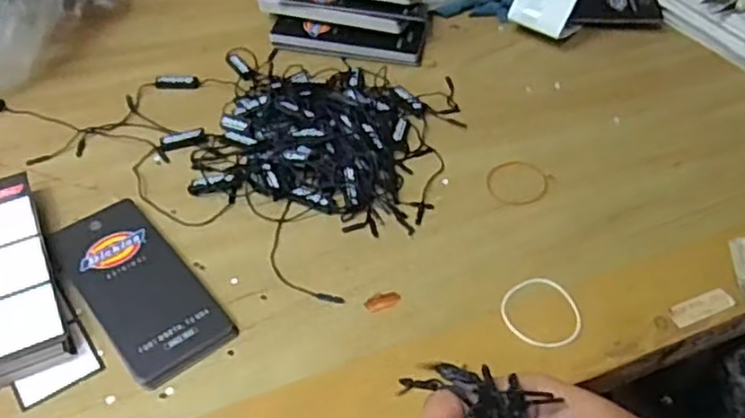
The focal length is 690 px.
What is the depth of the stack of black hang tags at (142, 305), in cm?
34.7
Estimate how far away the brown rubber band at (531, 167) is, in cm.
41.2
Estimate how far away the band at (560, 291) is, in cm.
34.7
